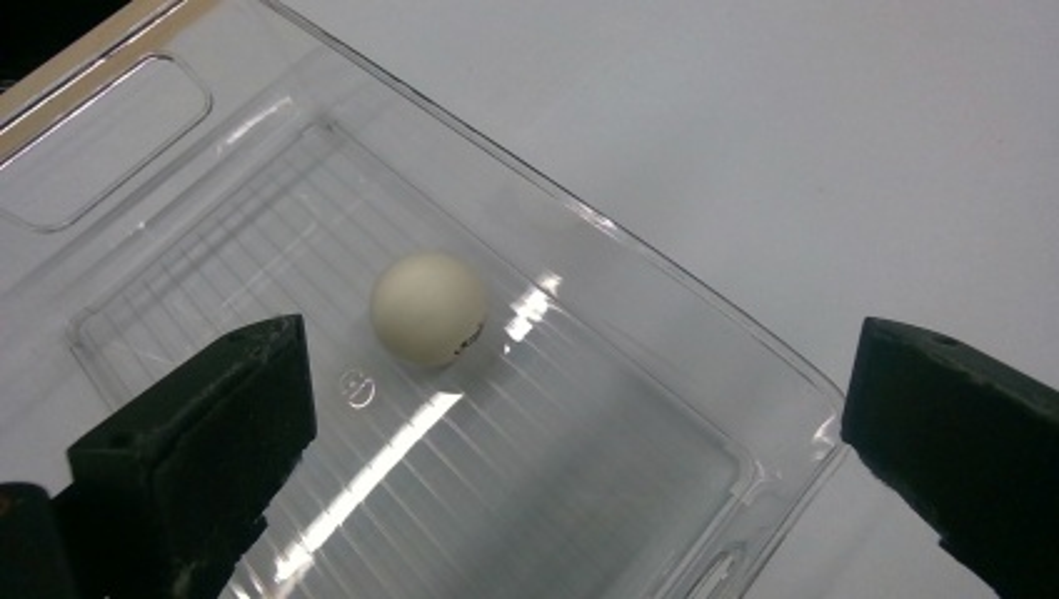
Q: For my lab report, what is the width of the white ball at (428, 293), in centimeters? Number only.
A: 4.0
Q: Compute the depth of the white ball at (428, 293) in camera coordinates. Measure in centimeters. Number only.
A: 19.0
